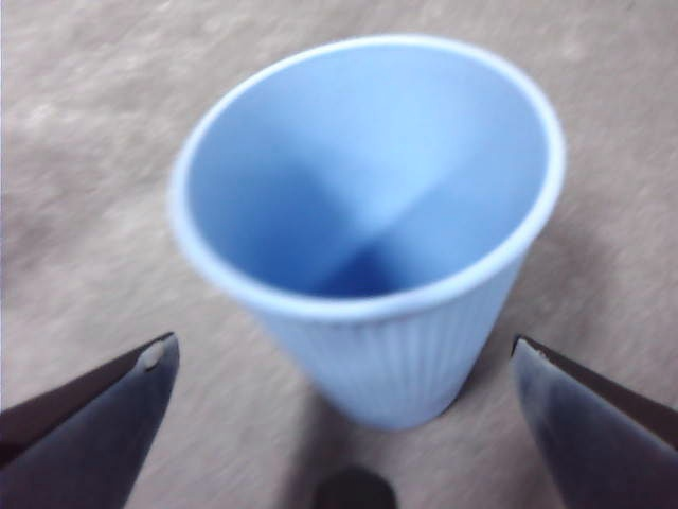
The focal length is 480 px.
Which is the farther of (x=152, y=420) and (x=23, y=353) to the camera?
(x=23, y=353)

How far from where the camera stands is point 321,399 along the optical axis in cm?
18.7

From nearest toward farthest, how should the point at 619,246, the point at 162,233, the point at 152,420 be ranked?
the point at 152,420
the point at 619,246
the point at 162,233

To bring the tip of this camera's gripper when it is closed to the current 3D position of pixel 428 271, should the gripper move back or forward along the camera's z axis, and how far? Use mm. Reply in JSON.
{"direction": "forward", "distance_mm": 41}

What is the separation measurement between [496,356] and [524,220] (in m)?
0.11

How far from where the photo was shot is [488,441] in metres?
0.17

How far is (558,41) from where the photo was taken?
293mm

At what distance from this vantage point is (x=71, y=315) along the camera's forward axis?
0.23m

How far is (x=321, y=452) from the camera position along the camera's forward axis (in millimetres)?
175

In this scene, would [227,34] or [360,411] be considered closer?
[360,411]

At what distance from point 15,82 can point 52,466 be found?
39.5 cm

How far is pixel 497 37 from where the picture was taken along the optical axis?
305 millimetres

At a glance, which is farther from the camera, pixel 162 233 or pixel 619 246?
pixel 162 233

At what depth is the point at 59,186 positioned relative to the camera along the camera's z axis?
0.29 m

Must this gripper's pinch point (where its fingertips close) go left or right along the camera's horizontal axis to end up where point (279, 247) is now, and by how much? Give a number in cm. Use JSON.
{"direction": "left", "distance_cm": 2.1}

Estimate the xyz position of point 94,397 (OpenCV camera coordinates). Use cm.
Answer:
(-4.8, 2.8, 9.2)

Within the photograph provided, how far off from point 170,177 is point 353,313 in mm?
226

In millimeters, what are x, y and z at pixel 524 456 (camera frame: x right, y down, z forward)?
(61, 70, 164)

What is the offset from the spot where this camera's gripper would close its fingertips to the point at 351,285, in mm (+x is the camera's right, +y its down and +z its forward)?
(2, -13, 50)

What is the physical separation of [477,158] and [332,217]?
0.06 metres

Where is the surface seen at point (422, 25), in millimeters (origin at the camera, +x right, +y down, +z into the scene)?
(51, -155, 327)

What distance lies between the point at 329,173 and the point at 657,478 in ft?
0.38

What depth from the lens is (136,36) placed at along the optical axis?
15.05 inches

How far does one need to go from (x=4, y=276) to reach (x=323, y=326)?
0.24 m

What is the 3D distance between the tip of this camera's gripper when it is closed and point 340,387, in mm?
12

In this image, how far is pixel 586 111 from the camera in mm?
254

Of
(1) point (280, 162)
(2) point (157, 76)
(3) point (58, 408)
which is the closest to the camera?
(3) point (58, 408)
